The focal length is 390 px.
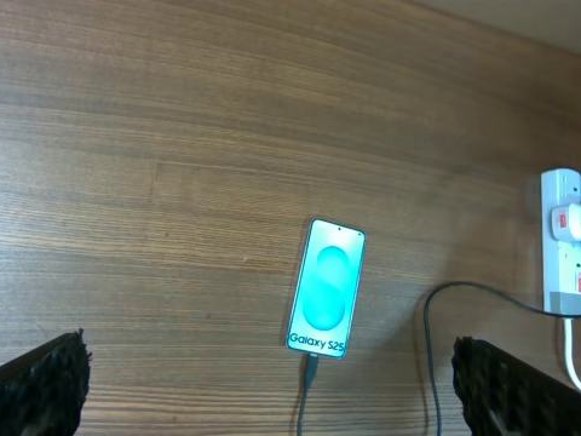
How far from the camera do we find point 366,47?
51.7 centimetres

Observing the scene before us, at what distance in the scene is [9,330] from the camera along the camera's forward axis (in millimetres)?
344

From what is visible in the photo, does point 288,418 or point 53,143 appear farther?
point 288,418

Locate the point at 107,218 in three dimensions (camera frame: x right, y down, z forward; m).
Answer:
(-0.183, 0.001, 0.385)

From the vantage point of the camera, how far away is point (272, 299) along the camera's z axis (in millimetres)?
427

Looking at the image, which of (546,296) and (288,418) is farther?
(546,296)

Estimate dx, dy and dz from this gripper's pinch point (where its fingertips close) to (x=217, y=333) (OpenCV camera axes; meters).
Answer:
(-0.072, 0.085, 0.308)

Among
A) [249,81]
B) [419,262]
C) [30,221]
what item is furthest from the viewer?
[419,262]

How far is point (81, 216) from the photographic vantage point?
1.241 ft

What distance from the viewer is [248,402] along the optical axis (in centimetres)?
40.2

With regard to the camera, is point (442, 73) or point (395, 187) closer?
point (395, 187)

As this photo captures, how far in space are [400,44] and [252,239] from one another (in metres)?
0.339

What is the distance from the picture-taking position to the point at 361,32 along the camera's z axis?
0.518 metres

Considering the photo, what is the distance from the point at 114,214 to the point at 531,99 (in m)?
0.609

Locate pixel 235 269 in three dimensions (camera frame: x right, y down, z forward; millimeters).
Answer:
(-59, 55, 419)

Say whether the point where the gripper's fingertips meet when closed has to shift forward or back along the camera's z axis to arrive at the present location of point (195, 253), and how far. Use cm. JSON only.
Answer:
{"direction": "forward", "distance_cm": 31.2}

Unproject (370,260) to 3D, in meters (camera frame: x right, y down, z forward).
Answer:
(0.096, 0.052, 0.472)

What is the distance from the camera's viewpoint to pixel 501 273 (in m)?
0.533

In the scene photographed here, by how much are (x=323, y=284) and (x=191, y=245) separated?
151 millimetres

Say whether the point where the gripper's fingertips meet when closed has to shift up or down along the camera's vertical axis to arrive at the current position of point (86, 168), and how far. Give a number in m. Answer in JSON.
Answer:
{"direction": "up", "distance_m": 0.083}

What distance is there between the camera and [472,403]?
94 mm

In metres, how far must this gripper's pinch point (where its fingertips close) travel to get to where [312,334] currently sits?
0.347

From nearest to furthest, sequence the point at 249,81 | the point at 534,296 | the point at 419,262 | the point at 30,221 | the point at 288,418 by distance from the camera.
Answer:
the point at 30,221 → the point at 288,418 → the point at 249,81 → the point at 419,262 → the point at 534,296

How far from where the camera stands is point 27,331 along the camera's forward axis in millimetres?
349

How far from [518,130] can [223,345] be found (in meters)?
0.514

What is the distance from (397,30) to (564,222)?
33.9 cm

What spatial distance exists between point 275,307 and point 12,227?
0.268m
